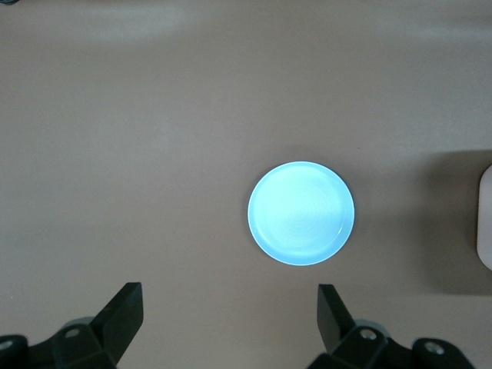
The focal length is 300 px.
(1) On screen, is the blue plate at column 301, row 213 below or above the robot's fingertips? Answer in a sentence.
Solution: The blue plate at column 301, row 213 appears above the robot's fingertips in the image.
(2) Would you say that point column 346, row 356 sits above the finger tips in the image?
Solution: No.
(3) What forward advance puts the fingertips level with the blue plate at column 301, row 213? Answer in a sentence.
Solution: To be level with the blue plate, the gripper must still advance 37 centimeters.
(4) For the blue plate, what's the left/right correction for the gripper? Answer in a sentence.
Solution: The lateral move that lines the hand up with the blue plate is 10 centimeters to the right.
